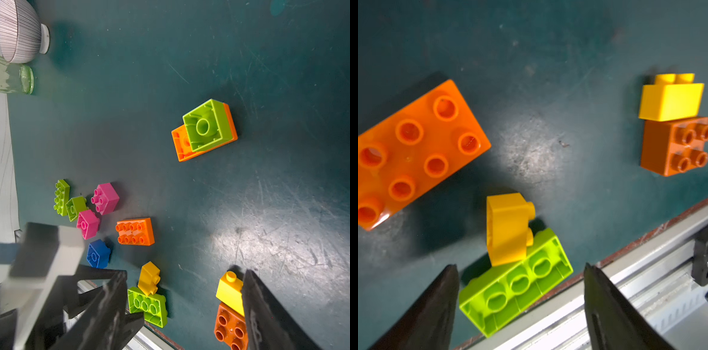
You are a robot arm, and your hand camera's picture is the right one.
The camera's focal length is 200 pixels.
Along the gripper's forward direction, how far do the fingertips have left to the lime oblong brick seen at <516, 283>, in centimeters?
1.2 cm
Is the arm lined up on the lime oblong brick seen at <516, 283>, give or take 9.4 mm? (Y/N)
N
